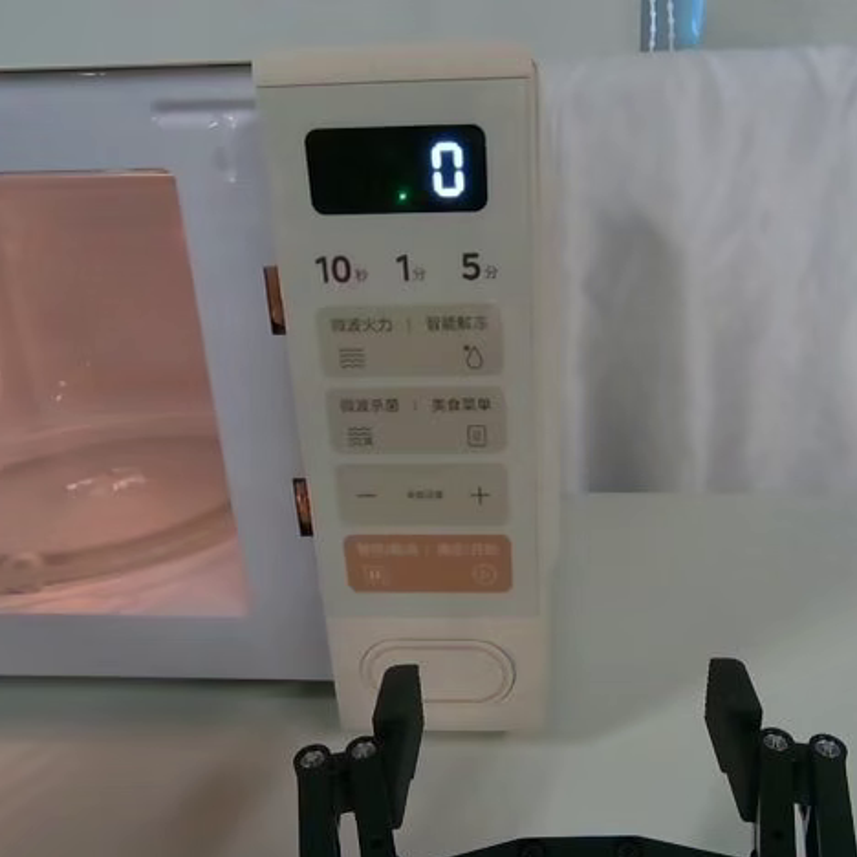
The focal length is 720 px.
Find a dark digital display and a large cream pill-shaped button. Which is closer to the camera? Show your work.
Dark digital display: at (414, 169), depth ≈ 21.0 cm
Large cream pill-shaped button: at (460, 669), depth ≈ 27.1 cm
Depths: 21.0 < 27.1
Closer: dark digital display
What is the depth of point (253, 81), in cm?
20.4
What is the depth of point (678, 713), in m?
0.310
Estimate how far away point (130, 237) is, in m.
0.481
